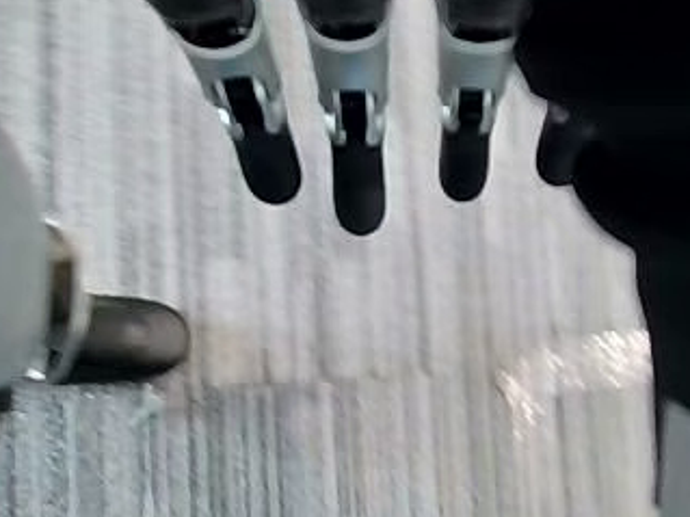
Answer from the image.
(1) How far off is the point at (x=228, y=418) from whoever took this picture?
1. 0.542 m 2. 0.327 m
Solution: 1
(2) Could you figure out which of the point at (x=366, y=27) and the point at (x=518, y=381) is farther away?
1. the point at (x=518, y=381) 2. the point at (x=366, y=27)
Solution: 1
(3) Tell me how far it is between the point at (x=487, y=200) and the point at (x=256, y=256).
1. 0.236 m 2. 0.487 m
Solution: 1
(4) Give the depth of the point at (x=487, y=200) relative to the camera.
1. 1.372 m 2. 6.115 m 3. 2.896 m 4. 0.650 m
Solution: 4
(5) What is the direct line distance between the point at (x=228, y=418) and the point at (x=370, y=94)?
1. 0.852 m 2. 0.435 m 3. 0.223 m
Solution: 2
